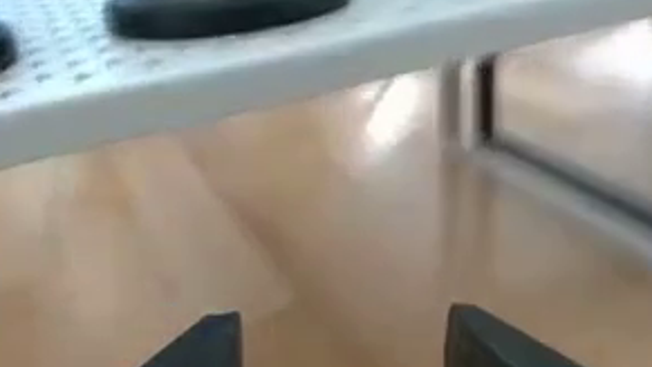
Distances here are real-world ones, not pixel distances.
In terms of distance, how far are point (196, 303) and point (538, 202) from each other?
186 millimetres

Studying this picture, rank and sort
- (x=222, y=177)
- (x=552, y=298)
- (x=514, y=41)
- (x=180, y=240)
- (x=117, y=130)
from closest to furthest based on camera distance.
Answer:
(x=117, y=130) → (x=514, y=41) → (x=552, y=298) → (x=180, y=240) → (x=222, y=177)

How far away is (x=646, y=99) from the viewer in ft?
1.688

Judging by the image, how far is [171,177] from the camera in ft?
1.570

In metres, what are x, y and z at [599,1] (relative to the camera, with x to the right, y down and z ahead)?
(0.069, -0.046, 0.192)

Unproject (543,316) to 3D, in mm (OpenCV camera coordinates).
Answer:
(87, 54, 298)

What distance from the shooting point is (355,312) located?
314mm

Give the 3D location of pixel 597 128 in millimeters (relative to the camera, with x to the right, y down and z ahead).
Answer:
(172, -34, 477)

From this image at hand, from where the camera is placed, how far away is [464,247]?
35.5 cm

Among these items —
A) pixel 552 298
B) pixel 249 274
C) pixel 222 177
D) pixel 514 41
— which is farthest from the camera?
pixel 222 177

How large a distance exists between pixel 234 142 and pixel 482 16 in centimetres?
36.5

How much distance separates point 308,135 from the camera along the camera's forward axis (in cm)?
52.3

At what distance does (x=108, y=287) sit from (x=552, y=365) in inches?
11.95

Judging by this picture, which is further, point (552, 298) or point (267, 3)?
point (552, 298)

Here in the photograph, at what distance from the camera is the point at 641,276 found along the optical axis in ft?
1.044

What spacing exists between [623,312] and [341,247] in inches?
5.26

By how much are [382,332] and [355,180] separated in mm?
157

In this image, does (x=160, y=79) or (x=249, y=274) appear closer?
(x=160, y=79)

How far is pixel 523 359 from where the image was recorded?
8.7 centimetres

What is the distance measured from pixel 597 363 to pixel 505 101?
30.1 cm

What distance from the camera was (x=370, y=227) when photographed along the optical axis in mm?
384

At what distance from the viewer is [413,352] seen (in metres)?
0.284

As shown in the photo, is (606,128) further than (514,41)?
Yes
